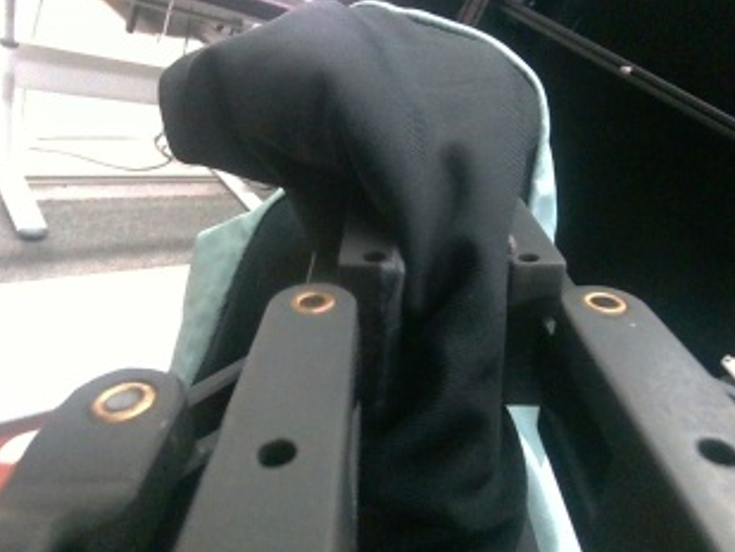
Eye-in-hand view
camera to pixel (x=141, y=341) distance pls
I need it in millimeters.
Roughly 474 mm.
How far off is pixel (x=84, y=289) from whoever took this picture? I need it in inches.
19.6 in, roughly.
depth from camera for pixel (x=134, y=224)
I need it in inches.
Approximately 65.0 in.
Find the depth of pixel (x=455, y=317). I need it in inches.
It's roughly 3.4 in from the lens.
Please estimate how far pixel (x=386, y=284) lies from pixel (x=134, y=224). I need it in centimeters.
Straight line: 173.9 cm.
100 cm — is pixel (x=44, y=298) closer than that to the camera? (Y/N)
Y
